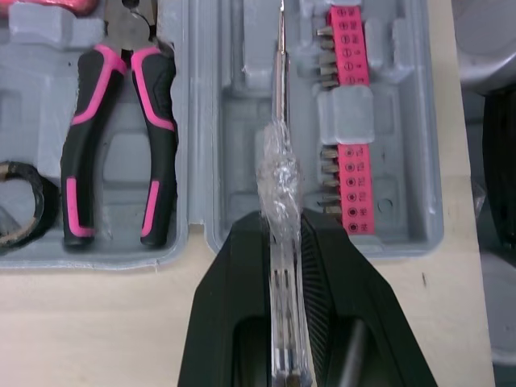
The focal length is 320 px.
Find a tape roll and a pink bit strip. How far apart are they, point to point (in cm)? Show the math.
Tape roll: at (39, 202), depth ≈ 15.7 cm
Pink bit strip: at (348, 48), depth ≈ 16.8 cm
Offset across the image ≈ 17.7 cm
Depth offset = 16.8 - 15.7 = 1.1 cm
Total distance = √(offset across the image² + depth offset²) = √(17.7² + 1.1²) = 17.7 cm
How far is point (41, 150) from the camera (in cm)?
16.3
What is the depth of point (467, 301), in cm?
17.5
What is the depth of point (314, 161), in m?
0.17
